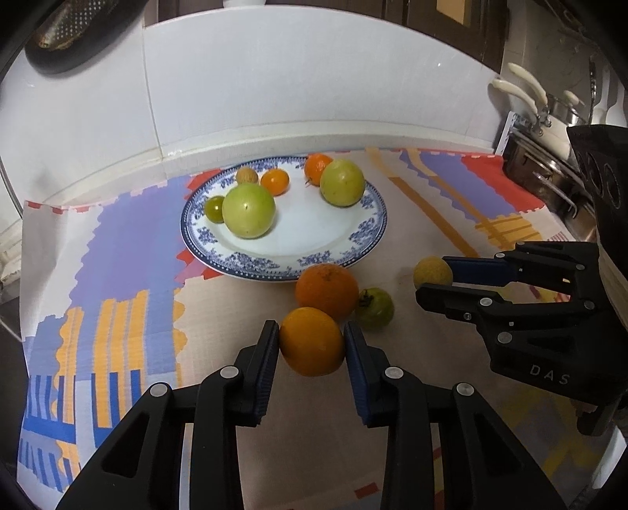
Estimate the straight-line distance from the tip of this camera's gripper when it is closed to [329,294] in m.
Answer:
0.029

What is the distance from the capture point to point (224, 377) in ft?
0.239

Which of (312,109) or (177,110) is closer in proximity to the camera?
(177,110)

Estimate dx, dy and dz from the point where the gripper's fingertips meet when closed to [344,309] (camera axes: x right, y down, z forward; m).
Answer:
(0.022, -0.007, 0.023)

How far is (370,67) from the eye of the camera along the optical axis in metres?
0.263

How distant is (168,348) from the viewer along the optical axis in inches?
5.82

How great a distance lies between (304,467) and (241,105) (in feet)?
1.253

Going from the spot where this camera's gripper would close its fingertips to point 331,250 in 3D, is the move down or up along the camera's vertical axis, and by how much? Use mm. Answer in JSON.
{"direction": "up", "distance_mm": 49}

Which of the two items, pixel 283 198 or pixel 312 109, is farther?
pixel 312 109

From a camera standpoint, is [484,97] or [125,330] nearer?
[125,330]

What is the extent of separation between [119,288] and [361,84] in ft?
1.344

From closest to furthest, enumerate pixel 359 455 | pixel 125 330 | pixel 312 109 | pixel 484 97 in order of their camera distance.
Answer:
pixel 359 455
pixel 125 330
pixel 312 109
pixel 484 97

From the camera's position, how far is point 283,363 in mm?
149

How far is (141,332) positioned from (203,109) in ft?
0.916

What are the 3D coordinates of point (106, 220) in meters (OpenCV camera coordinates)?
(-0.287, -0.064, 0.242)

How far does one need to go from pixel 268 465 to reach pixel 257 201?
0.647 feet

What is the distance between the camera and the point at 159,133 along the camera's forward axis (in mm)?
246

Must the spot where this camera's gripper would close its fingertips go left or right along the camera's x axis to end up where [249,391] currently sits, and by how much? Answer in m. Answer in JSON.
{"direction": "left", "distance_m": 0.020}

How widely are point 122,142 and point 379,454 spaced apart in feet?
1.432

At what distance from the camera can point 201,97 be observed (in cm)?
23.4

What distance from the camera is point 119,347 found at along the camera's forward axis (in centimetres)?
14.1

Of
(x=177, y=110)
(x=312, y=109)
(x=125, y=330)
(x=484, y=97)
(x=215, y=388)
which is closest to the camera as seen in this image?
(x=215, y=388)

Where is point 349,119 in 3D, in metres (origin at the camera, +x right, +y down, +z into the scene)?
(0.061, -0.233, 0.328)

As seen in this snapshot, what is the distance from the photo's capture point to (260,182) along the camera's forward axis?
261mm

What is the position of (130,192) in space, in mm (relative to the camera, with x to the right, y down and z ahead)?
(-267, -110, 272)

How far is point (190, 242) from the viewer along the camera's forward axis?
0.662 ft

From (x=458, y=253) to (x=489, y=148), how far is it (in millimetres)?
457
